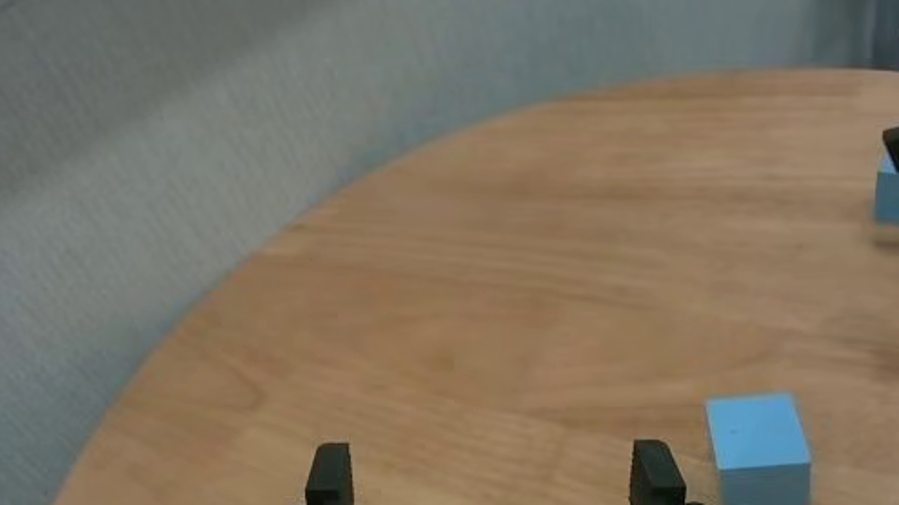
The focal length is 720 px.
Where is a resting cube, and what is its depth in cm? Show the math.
Location: (754, 429)
Edges: (716, 457), (806, 449)
Span in pixels = √((806 − 716)² + (457 − 449)²) = 90 px
True span ≈ 2.9 cm
Distance = focal length × true span / span in pixels = 720 × 2.9 / 90 = 23.2 cm
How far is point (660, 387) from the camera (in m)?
0.312
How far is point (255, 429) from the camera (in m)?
0.370
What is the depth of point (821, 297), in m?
0.322
